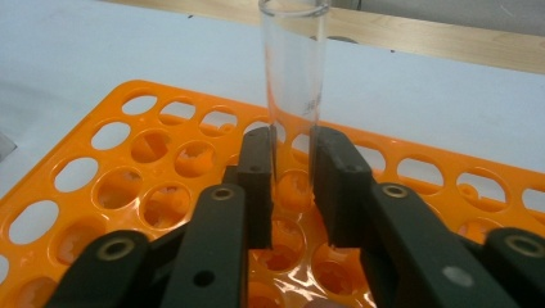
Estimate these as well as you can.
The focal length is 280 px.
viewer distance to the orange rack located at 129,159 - 11.9 centimeters
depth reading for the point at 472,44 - 27.8 centimeters
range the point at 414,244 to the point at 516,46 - 32.8 centimeters
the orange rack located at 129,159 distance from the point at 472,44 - 32.6 centimeters
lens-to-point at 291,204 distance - 9.1 centimeters
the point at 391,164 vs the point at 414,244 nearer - the point at 414,244
